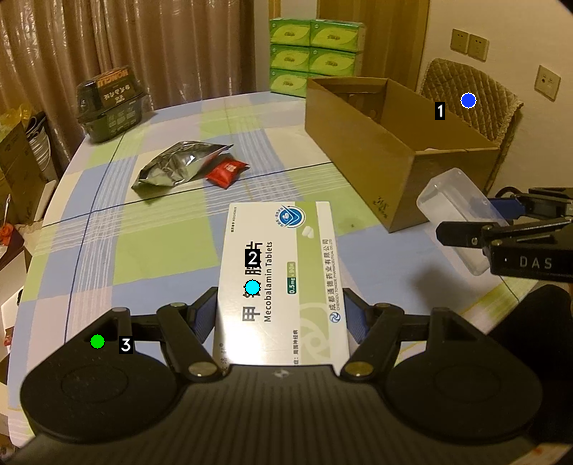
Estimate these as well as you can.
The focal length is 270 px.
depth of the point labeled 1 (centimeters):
67
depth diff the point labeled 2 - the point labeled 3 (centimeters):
8
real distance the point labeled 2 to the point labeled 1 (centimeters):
96
